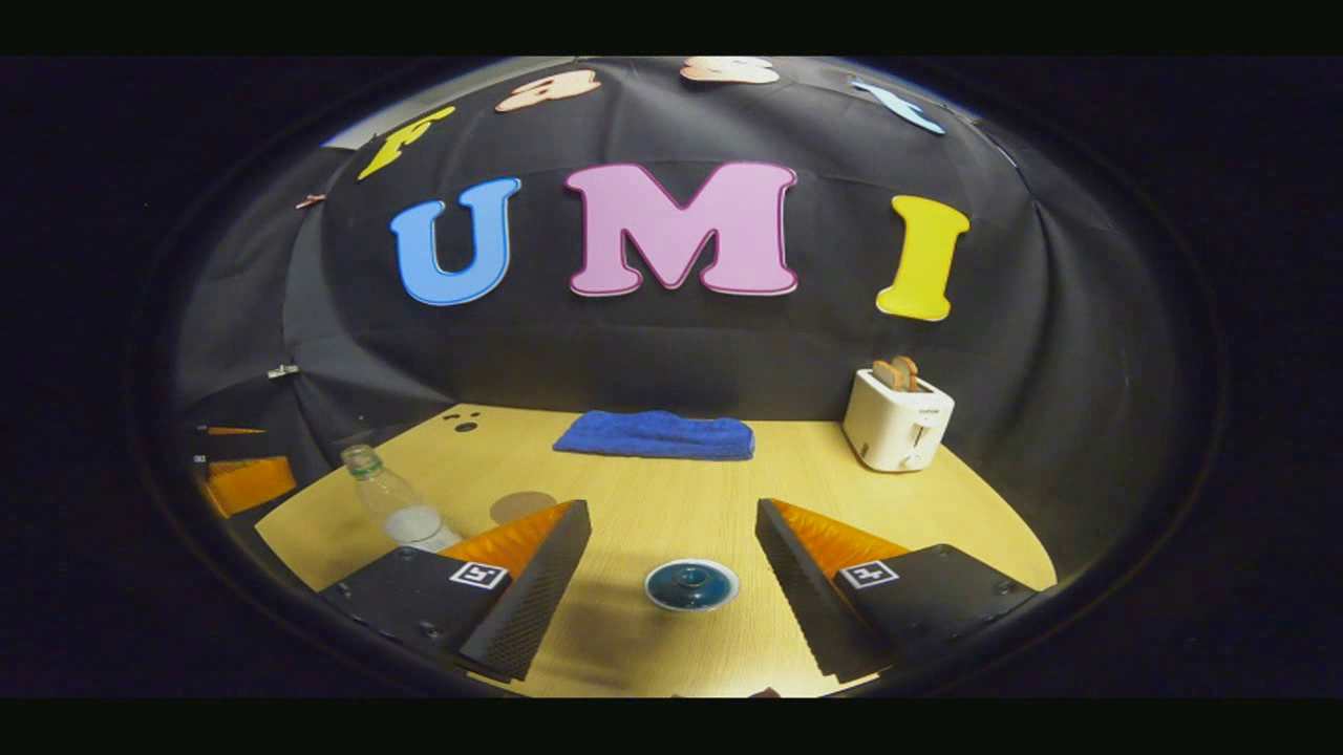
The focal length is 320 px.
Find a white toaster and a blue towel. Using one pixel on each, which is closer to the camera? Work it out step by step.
White toaster: at (897, 421), depth: about 39.4 cm
Blue towel: at (651, 433), depth: about 57.7 cm
Compare the depths: 39.4 < 57.7
Closer: white toaster
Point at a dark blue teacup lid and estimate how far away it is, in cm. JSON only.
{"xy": [693, 583], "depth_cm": 27.2}
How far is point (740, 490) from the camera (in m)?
0.453
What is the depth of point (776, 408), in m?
0.597
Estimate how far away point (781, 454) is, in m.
0.540
